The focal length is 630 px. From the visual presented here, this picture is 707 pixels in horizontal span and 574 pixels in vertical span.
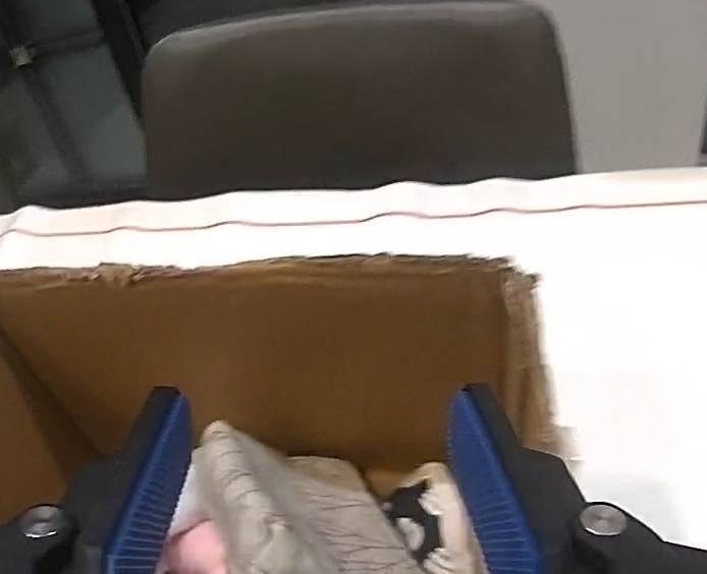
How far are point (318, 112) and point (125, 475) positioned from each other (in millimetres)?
438

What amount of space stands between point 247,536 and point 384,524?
0.068 m

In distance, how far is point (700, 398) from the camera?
0.986ft

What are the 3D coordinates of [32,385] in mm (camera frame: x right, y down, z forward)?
(-156, 51, 276)

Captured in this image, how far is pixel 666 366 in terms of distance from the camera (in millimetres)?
319

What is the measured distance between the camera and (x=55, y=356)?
0.868 feet

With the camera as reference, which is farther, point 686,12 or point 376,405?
point 686,12

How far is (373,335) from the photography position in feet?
0.735

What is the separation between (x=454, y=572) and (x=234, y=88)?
418 mm

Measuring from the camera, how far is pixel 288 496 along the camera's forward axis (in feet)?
0.708

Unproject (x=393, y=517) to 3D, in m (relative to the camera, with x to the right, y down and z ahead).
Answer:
(0.017, 0.093, 0.241)

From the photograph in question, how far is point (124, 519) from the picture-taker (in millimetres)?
83

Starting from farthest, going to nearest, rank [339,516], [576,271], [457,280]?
[576,271]
[339,516]
[457,280]

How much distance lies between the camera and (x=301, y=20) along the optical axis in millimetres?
477

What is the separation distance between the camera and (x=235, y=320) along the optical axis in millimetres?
229

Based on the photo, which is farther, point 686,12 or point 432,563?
point 686,12

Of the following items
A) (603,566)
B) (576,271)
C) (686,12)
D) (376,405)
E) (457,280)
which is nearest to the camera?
(603,566)

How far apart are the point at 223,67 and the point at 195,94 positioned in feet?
0.114

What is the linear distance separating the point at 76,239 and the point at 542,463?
0.484m

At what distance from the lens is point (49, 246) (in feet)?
1.621

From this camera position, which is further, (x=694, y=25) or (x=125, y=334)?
(x=694, y=25)

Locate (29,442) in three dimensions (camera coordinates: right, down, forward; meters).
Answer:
(-0.156, 0.078, 0.270)

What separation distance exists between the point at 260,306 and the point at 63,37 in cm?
152.6
